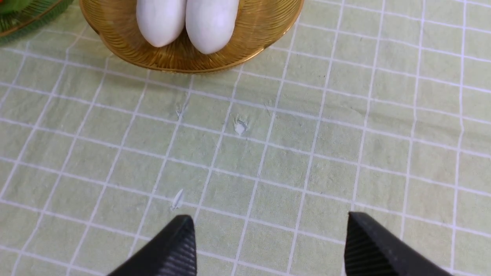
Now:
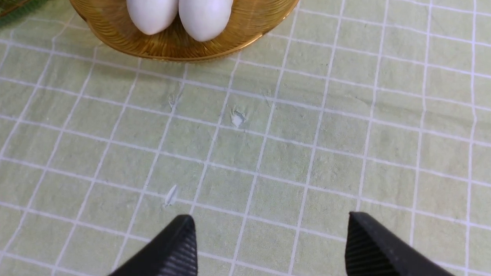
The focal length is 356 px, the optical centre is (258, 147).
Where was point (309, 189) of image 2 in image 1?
[306, 194]
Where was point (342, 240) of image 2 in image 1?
[338, 241]
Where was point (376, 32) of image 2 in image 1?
[371, 45]
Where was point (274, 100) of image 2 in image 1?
[274, 110]
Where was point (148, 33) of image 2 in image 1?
[156, 45]
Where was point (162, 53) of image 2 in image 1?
[170, 65]
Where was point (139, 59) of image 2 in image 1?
[148, 71]
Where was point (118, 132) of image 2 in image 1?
[128, 139]
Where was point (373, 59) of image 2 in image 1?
[367, 71]
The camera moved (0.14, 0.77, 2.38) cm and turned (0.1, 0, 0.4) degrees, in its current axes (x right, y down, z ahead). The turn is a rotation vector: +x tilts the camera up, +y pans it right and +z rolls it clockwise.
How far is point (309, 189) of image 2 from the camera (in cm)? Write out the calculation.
Same point in image 1: (306, 194)
Lens distortion: small
With the camera's turn undone = (306, 194) rotated by (-0.1, 0, -0.4) degrees = (306, 194)
Parallax in y = 194 - 189 = 5 px, too small to triangulate
Depth by eye ~ 32.8 cm
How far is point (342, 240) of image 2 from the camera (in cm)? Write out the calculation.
Same point in image 1: (338, 241)
Lens distortion: small
With the camera's turn undone = (338, 241) rotated by (-0.1, 0, -0.4) degrees = (339, 241)
Parallax in x = 339 - 342 = -3 px, too small to triangulate
Depth by eye ~ 31.1 cm
